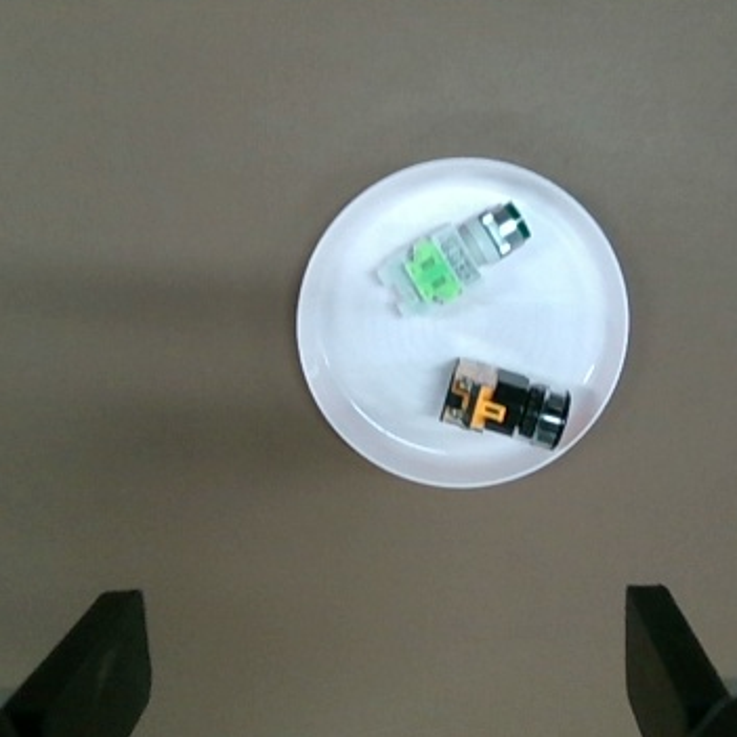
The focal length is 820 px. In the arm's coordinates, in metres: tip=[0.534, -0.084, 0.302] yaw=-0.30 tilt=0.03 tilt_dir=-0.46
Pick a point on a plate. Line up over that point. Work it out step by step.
Plate: at (544, 316)
Spot straight below the gripper: (399, 348)
Offset right in the picture ≈ 0.084 m
Offset up in the picture ≈ 0.017 m
Picture right, in the arm's axes = (cos(yaw), sin(yaw)) = (cos(-0.30), sin(-0.30)) = (0.955, -0.296)
Picture up, in the arm's axes = (-sin(yaw), cos(yaw)) = (0.296, 0.955)
Move = offset right · picture right + offset up · picture up = 0.084 · (0.955, -0.296) + 0.017 · (0.296, 0.955) = (0.085, -0.009) m
Target = tip + move = (0.534, -0.084) + (0.085, -0.009) = (0.619, -0.093) m
Distance to move = √(0.085² + (-0.009)²) = 0.085 m
Lined up to begin with (within 0.02 m)? 0.085 ≥ 0.02, so no
